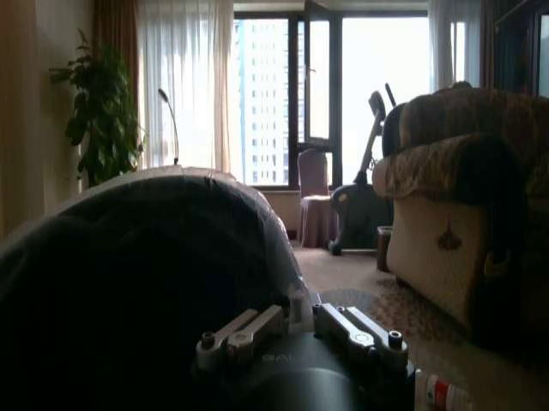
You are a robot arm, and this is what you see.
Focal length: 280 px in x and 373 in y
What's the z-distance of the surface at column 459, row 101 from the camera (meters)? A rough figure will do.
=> I'd estimate 1.67 meters.
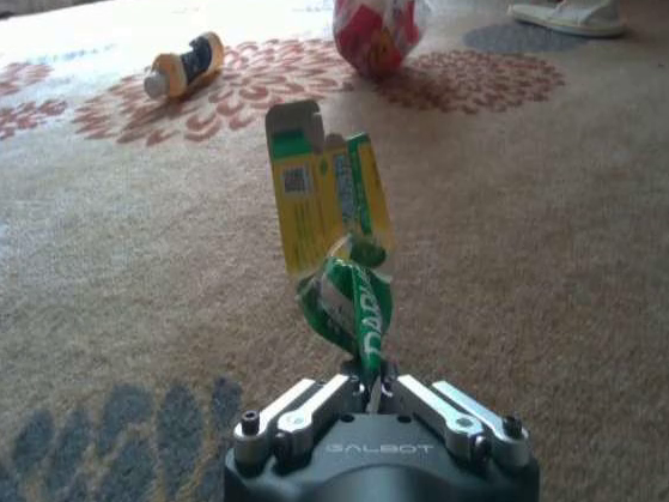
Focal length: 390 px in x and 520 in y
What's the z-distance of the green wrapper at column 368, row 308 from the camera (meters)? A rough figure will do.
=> I'd estimate 0.18 meters.
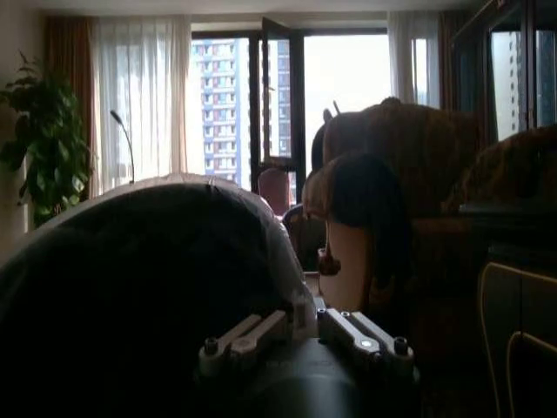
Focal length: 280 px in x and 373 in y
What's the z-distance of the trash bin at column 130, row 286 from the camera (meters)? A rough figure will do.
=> I'd estimate 0.23 meters.
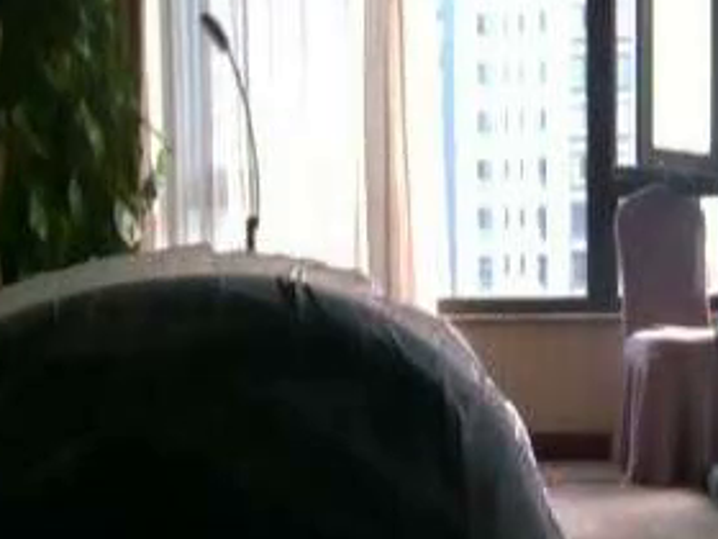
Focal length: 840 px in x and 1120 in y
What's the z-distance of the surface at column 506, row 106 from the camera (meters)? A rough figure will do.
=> I'd estimate 3.71 meters.
